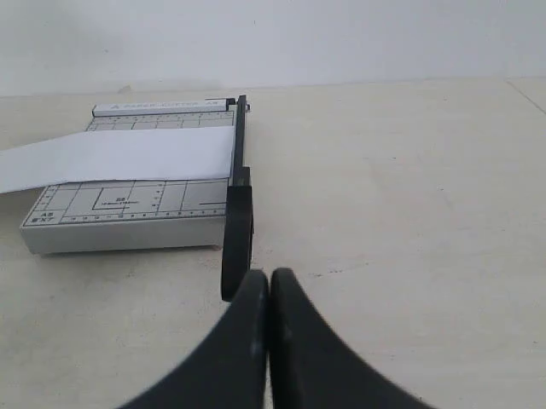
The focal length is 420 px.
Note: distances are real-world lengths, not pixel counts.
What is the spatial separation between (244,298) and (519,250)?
0.342 metres

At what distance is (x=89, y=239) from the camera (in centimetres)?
36.7

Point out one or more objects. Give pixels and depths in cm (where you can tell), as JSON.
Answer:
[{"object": "black cutter blade", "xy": [237, 205]}, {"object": "white paper strip", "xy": [120, 157], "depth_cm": 44.2}, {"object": "grey cutter board", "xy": [129, 209], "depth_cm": 37.3}]

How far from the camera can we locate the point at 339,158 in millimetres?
490

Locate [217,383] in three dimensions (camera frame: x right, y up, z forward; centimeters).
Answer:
(-0.8, -3.0, 6.5)

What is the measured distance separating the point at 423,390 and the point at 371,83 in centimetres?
49.2

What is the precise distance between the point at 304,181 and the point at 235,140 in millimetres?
87

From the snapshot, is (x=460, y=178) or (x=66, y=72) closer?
(x=460, y=178)

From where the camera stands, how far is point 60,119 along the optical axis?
2.014ft

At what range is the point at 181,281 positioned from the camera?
350mm

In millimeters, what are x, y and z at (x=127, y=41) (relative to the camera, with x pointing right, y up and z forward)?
(-212, 215, 626)

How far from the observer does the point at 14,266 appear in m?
0.375

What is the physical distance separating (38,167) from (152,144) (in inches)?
4.53

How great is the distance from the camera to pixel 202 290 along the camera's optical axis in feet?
1.119

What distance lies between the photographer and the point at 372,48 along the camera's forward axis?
0.630m

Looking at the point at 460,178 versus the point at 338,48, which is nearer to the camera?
the point at 460,178

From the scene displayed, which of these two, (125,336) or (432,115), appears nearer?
(125,336)

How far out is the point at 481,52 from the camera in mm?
634
